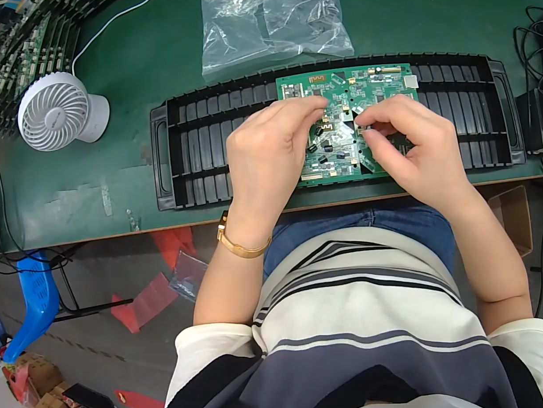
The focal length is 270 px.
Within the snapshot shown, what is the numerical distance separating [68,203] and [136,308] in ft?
3.70

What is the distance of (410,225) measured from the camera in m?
0.40

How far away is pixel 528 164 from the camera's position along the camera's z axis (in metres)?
0.23

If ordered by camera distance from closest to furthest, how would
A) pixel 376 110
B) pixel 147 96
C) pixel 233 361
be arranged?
pixel 376 110
pixel 233 361
pixel 147 96

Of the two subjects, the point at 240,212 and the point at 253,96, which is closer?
the point at 240,212

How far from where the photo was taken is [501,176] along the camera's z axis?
237 millimetres

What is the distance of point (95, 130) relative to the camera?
0.35 meters

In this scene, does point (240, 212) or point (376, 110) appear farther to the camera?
point (240, 212)

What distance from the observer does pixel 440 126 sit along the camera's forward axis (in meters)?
0.17

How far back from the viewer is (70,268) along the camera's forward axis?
1.38 m

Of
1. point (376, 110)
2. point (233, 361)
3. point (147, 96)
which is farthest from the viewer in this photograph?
point (147, 96)

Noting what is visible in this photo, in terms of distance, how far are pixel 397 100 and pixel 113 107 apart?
39.5 centimetres

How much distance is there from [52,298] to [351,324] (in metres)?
1.24

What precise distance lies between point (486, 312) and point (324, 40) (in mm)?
387

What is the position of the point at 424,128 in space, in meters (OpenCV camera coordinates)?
(0.112, -0.057, 0.173)

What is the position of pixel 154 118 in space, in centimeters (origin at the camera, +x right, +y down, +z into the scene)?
(-15.4, -11.2, 32.2)

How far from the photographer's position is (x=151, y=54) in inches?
13.27

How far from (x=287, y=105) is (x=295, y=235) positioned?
0.27 metres

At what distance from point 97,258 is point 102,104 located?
131.6 centimetres

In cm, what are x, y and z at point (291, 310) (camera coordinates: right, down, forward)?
(2.0, 11.1, 27.0)

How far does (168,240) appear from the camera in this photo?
1.16 meters

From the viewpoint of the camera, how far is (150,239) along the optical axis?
1.21 m

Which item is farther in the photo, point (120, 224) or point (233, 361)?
point (120, 224)
